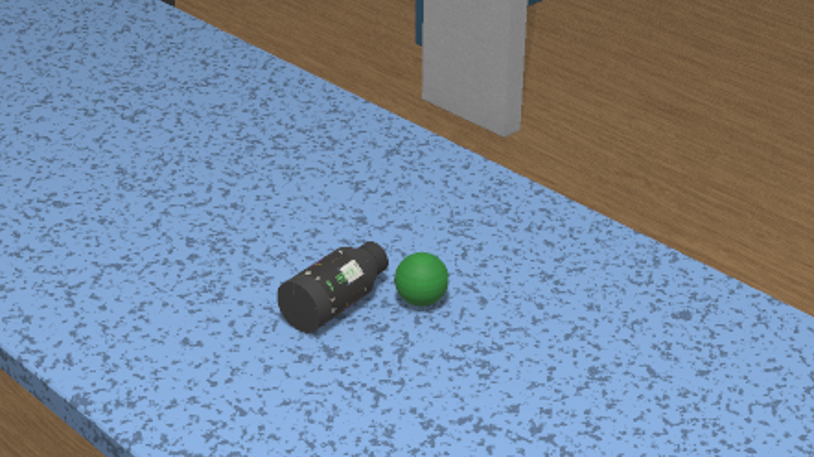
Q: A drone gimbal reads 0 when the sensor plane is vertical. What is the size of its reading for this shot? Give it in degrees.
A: 32
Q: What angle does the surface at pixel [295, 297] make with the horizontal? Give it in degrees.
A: 89
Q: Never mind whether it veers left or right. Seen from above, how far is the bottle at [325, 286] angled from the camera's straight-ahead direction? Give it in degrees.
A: 38
